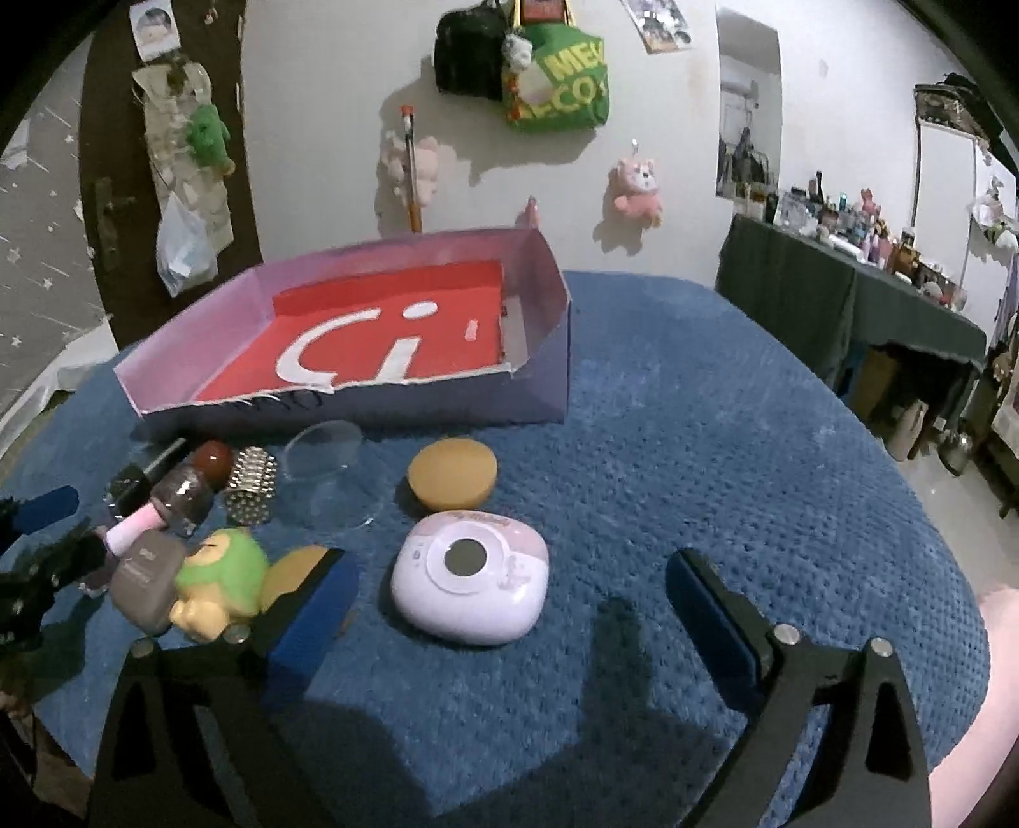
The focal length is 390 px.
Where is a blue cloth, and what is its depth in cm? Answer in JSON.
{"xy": [701, 414], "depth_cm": 20.9}
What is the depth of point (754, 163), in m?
0.98
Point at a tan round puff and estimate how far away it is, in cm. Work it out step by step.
Pixel: (453, 476)
Edges: (407, 474), (497, 474)
Span in pixels = 497 - 407 = 90 px
Actual span ≈ 3.8 cm
Depth = focal length · actual span / span in pixels = 390 · 3.8 / 90 = 16.5 cm
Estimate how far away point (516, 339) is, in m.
0.29
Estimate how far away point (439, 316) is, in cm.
32.4
